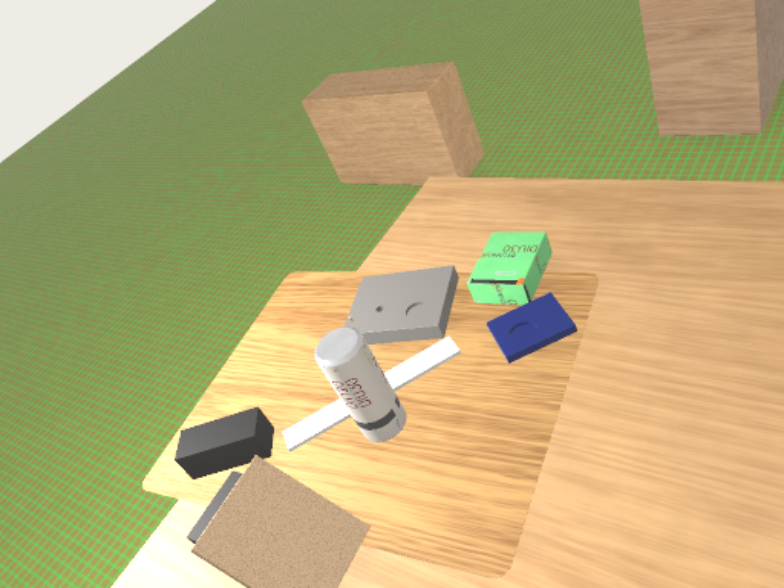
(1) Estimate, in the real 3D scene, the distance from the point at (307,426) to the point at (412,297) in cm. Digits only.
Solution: 20.8
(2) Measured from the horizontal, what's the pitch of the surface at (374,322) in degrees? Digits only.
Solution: 0
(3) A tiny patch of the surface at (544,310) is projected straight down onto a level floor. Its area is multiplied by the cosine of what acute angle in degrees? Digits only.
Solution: 0
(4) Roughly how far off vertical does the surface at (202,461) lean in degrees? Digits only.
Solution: 0
